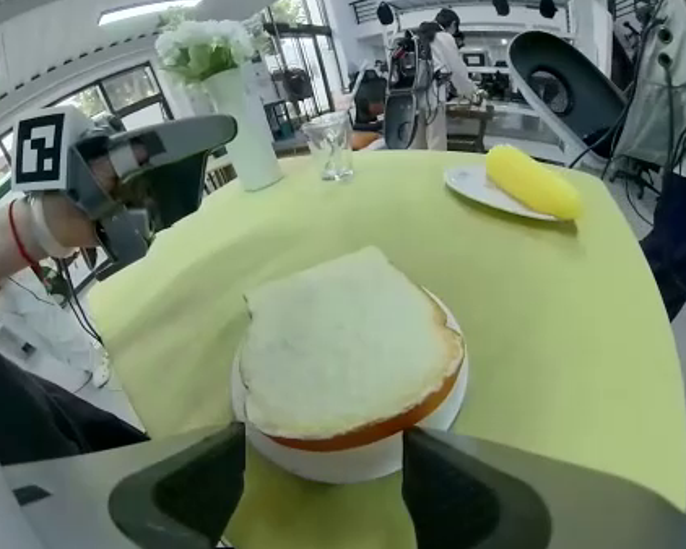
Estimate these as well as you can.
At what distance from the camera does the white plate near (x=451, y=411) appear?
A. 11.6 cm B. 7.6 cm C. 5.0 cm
A
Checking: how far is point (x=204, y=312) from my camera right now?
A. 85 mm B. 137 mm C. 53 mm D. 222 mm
D
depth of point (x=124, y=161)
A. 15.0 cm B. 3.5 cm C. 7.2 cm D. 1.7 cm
A
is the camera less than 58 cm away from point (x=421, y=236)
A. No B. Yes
B
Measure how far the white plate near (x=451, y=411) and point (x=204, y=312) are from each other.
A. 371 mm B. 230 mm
B
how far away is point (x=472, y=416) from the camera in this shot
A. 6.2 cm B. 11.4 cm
B
